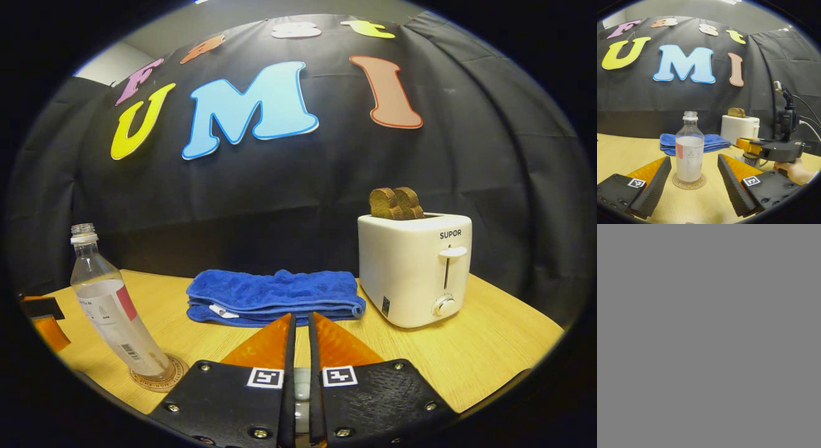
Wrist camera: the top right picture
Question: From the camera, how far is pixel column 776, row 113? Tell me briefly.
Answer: Measured from the camera, pixel column 776, row 113 is 63.5 cm away.

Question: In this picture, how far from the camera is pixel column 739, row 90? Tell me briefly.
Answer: Pixel column 739, row 90 has a depth from the camera of 67.5 cm.

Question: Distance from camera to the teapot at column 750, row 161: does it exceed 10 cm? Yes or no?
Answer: Yes

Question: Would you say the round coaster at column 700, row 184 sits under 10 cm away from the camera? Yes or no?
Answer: No

